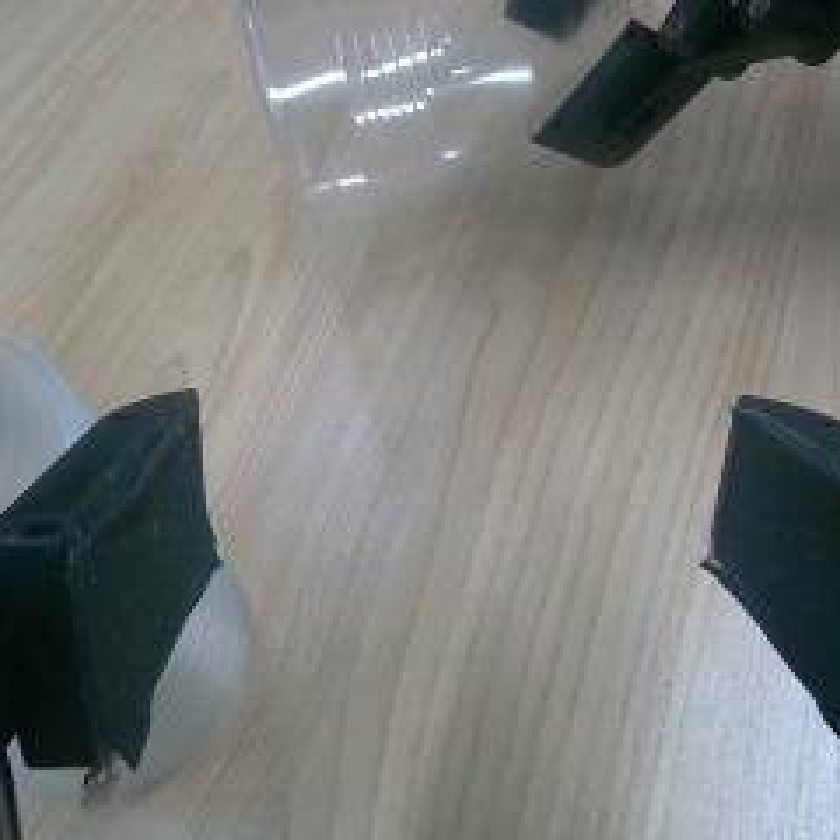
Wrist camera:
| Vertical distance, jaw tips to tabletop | 9 centimetres |
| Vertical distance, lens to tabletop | 19 centimetres |
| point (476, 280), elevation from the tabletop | 0 centimetres |
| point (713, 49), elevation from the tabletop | 8 centimetres |
